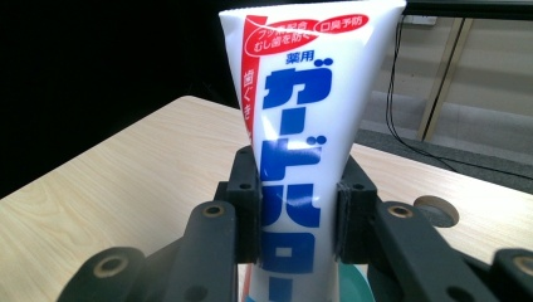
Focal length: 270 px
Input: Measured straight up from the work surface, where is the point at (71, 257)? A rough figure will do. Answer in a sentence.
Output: Its height is 0 millimeters.
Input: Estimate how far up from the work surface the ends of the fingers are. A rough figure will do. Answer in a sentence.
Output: The drop is 209 millimeters.
